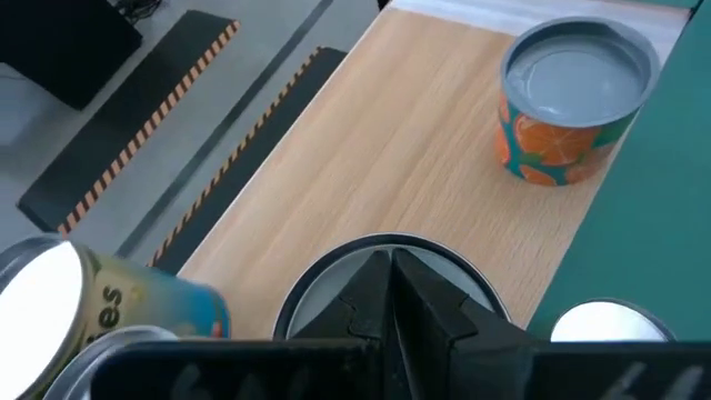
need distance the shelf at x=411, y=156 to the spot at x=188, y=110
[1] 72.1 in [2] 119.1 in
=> [1] 72.1 in
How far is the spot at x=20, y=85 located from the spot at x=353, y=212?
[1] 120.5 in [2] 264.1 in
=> [1] 120.5 in
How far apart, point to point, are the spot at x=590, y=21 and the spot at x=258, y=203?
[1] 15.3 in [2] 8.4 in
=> [2] 8.4 in
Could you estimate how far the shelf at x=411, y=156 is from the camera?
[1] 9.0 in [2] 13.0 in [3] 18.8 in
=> [1] 9.0 in
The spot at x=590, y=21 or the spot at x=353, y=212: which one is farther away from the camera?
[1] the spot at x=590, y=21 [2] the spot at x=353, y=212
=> [2] the spot at x=353, y=212
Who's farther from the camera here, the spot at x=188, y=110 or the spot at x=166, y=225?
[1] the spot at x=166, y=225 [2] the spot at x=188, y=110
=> [2] the spot at x=188, y=110
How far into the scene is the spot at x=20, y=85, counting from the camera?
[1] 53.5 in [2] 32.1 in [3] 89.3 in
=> [3] 89.3 in
